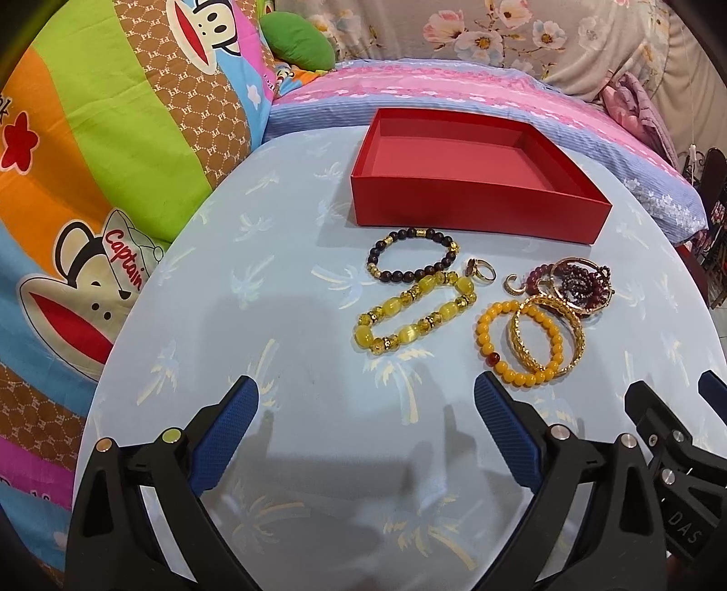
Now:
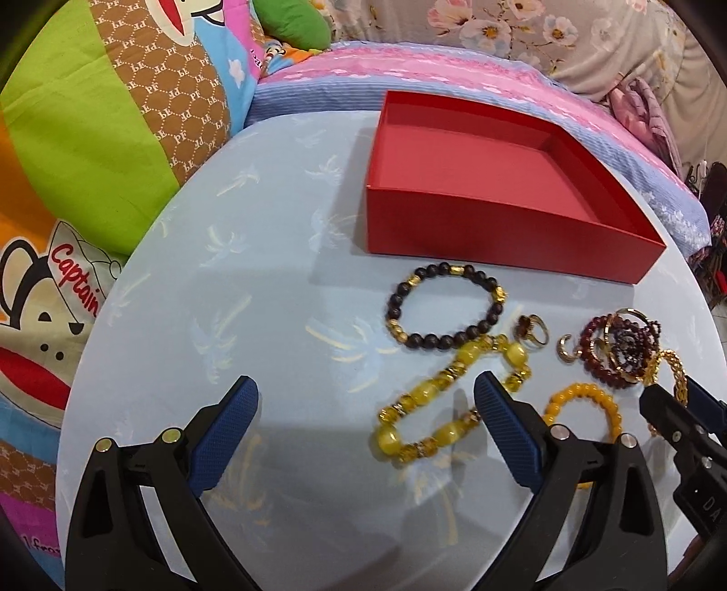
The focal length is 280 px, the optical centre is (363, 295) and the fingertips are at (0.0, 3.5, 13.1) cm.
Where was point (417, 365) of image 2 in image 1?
[388, 291]
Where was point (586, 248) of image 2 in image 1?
[539, 213]
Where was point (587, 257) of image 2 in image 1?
[540, 220]
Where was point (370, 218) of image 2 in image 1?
[356, 199]
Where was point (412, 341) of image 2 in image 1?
[384, 276]
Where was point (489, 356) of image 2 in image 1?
[443, 287]
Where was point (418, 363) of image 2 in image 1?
[389, 290]
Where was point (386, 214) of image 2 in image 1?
[368, 195]
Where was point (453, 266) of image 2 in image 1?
[418, 230]
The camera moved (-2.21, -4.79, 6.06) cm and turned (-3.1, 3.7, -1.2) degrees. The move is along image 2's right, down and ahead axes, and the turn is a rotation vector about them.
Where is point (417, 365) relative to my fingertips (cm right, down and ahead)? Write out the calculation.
Same point in image 1: (388, 291)
Lens distortion: small
With the camera's turn undone = (388, 291) rotated by (3.1, -3.7, 1.2) degrees = (370, 276)
Shift in y = 276 - 365 = -89 px
Pixels from centre = 276 - 295 = -19 px
Depth = (focal length * move down - pixels from centre * move ahead) / shift = (280 * (-4.79) - (-19) * 6.06) / (-89) = (-1341.2 - (-115.14)) / (-89) = -1226.06 / (-89) = 13.8 cm
Right of the camera = (x - centre x) * depth / focal length = (417 - 363) * 13.8 / 280 = 2.7 cm
Down from the camera = (y - centre y) * depth / focal length = (365 - 295) * 13.8 / 280 = 3.5 cm
Offset = (right, down, depth) - fingertips = (2.7, 3.5, 13.8) - (0.0, 3.5, 13.1) = (2.7, 0.0, 0.7) cm
Between the fingers? maybe
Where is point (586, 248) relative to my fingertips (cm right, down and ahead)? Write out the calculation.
Same point in image 1: (539, 213)
Lens distortion: too large to triangulate
Depth by eye ~ 14.0 cm
Right of the camera ~ 14.7 cm
Down from the camera ~ -3.1 cm
Offset = (right, down, depth) - fingertips = (14.7, -3.1, 14.0) - (0.0, 3.5, 13.1) = (14.7, -6.6, 0.9) cm
Between the fingers? no
